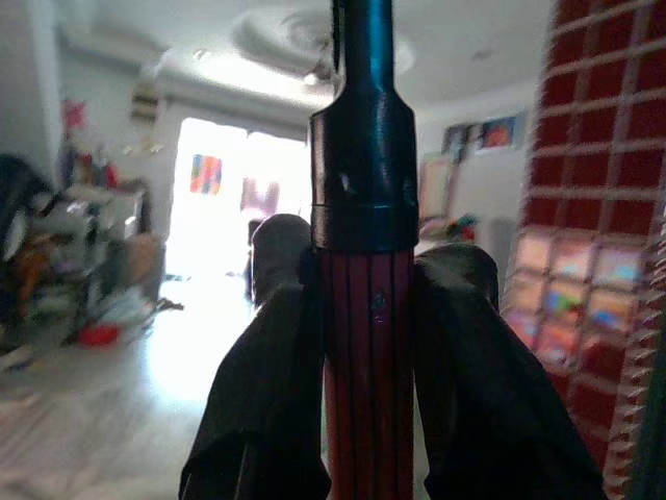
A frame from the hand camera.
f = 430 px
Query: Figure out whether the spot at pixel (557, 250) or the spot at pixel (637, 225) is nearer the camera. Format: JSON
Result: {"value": "spot at pixel (637, 225)"}
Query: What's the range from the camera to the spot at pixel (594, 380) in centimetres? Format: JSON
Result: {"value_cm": 46}
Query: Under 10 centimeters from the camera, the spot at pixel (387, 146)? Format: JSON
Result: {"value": true}
